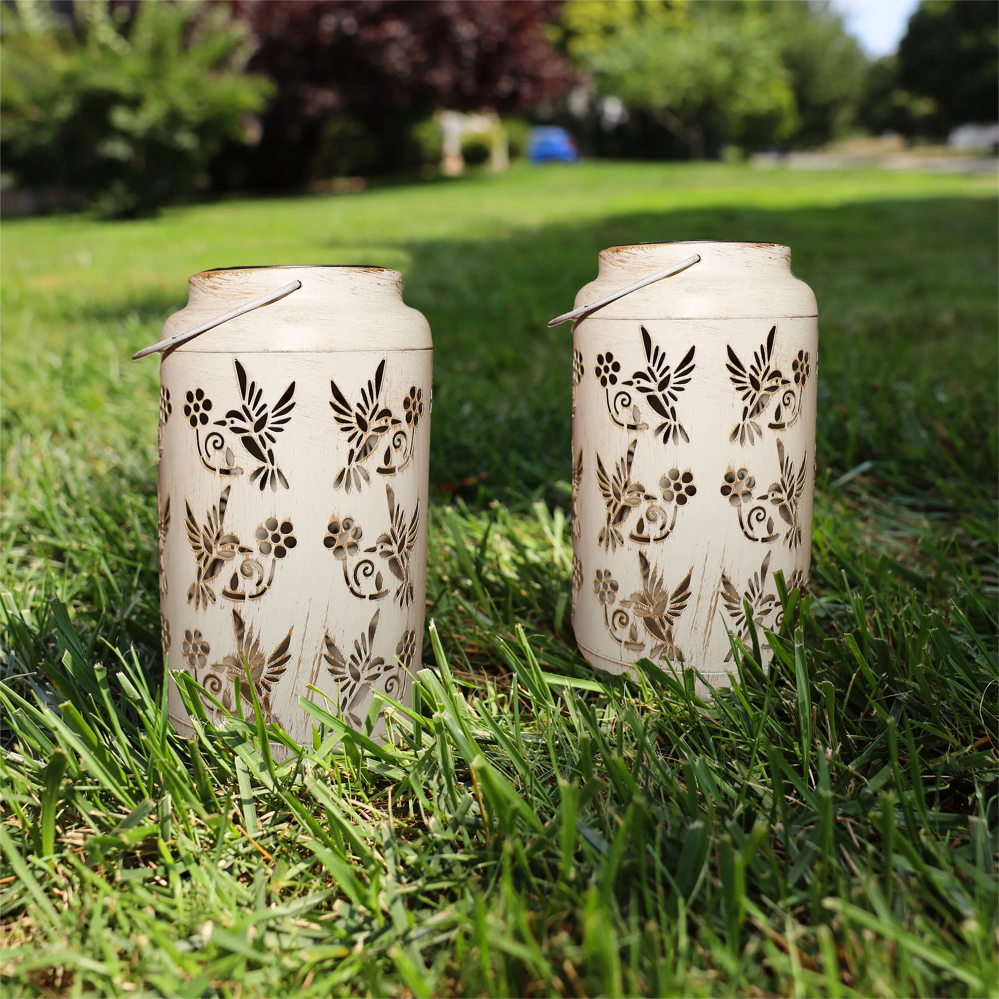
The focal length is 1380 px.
Query: Range to the white lantern at [296, 491]? (Unit: cm)
Result: 58.6 cm.
Query: The white lantern at [296, 491] and the metal lantern handle at [218, 321]: distance? (Unit: cm)
Result: 7.8 cm.
Query: The lantern lid at [299, 310] is how far from the camera? (Unit: cm)
Result: 58.2 cm.
Query: The metal lantern handle at [218, 321]: less than 100 cm from camera?
Result: Yes.
Query: How far do you reckon the surface at [649, 420] is from the lantern lid at [299, 310]? (Unit: cm)
Result: 16.4 cm.
Query: Under 30 cm from the camera, the surface at [763, 812]?
Result: No.
Query: Depth to the surface at [247, 582], please. (Unit: cm)
Result: 59.5 cm.
Query: Give me the depth of the surface at [806, 345]. (Unit: cm)
Result: 63.2 cm.
